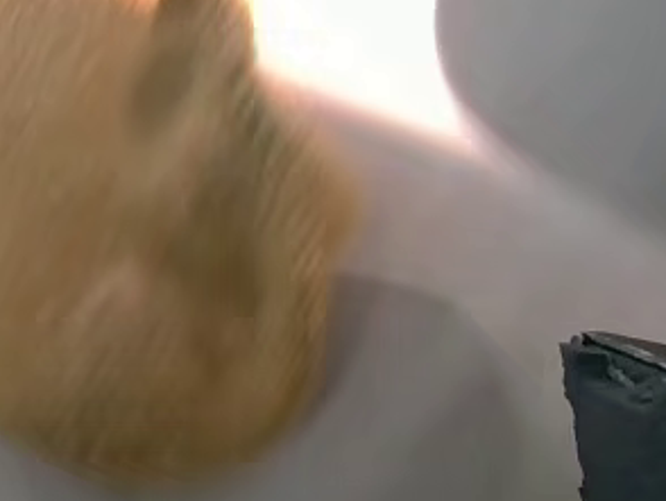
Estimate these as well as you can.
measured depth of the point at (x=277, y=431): 12 cm
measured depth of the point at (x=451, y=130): 15 cm
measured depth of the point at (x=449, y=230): 14 cm
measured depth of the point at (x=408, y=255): 13 cm
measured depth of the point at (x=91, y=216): 12 cm
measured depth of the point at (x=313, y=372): 12 cm
